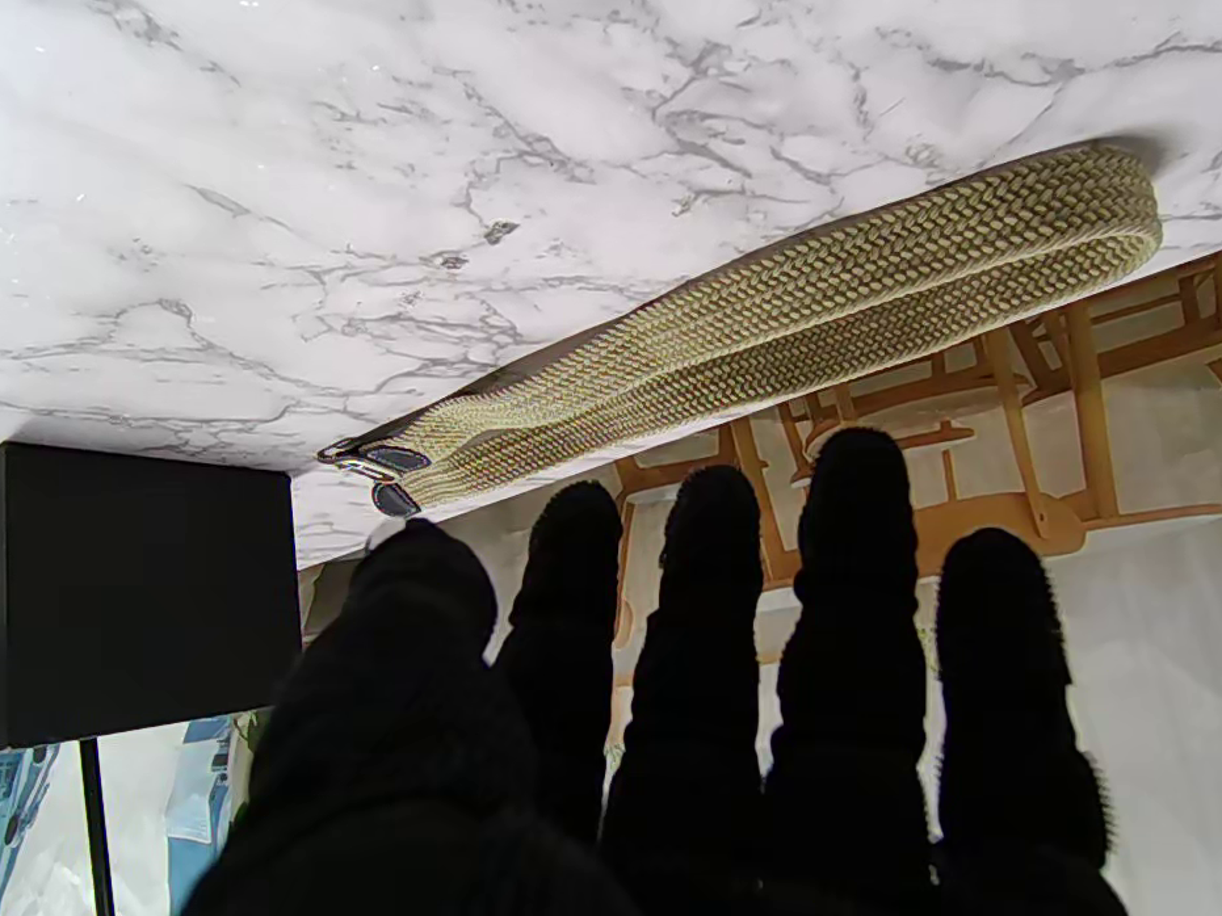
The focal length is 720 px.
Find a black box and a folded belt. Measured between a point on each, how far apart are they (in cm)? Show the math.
Black box: pixel (97, 596), depth: about 36.1 cm
Folded belt: pixel (793, 324), depth: about 29.4 cm
Gap across the image: about 36.2 cm
Depth gap = 36.1 - 29.4 = 6.7 cm
Total distance = sqrt(gap across the image^2 + depth gap^2) = sqrt(36.2^2 + 6.7^2) = 36.8 cm
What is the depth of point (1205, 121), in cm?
24.6
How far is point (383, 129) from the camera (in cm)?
19.0
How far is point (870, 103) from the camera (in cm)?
21.1
